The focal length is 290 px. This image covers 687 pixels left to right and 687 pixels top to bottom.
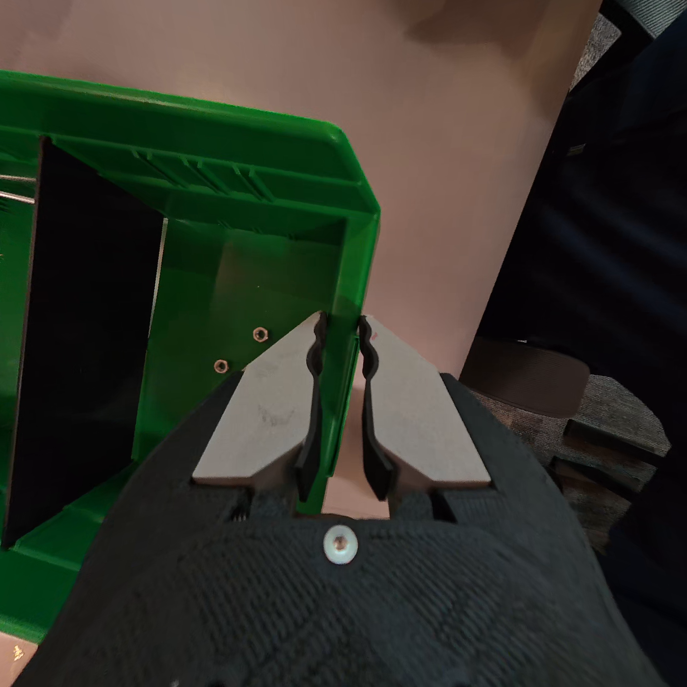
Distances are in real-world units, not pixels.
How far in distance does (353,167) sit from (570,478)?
1819 millimetres

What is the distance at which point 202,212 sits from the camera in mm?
175

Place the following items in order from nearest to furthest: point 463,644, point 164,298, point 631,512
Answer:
point 463,644, point 164,298, point 631,512

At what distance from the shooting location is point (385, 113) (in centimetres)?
26.7

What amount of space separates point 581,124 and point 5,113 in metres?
0.493

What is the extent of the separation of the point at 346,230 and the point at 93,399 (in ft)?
0.592

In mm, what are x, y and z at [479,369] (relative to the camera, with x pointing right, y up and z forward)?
(190, -37, 403)

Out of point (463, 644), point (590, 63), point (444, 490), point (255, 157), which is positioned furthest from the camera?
point (590, 63)

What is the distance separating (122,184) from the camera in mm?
158

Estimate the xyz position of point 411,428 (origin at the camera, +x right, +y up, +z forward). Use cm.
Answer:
(1.8, -2.2, 7.5)

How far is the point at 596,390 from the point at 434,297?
1.528 metres

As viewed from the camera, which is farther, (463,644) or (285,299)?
(285,299)

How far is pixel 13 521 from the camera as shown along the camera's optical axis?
0.477 ft

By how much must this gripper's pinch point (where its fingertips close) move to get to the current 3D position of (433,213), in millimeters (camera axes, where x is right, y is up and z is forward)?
(91, 116, 137)

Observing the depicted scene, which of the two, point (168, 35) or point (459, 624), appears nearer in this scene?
point (459, 624)

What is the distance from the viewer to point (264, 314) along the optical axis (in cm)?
20.0

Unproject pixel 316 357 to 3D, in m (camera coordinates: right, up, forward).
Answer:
(-0.010, -0.005, 0.109)

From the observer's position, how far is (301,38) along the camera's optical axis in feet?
0.802

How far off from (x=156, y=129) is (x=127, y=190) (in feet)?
0.261

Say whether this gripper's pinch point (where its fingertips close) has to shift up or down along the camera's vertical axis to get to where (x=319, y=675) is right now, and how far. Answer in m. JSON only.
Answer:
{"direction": "down", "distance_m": 0.058}

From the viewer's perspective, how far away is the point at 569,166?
0.340 m

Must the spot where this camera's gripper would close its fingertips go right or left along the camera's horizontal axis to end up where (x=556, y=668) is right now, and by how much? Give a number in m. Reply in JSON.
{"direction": "right", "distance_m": 0.028}

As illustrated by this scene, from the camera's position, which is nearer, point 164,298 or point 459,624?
point 459,624

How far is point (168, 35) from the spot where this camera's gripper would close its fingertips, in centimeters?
27.4

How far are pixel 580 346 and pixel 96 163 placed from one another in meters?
0.481

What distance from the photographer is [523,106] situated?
294mm

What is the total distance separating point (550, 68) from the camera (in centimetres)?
29.5
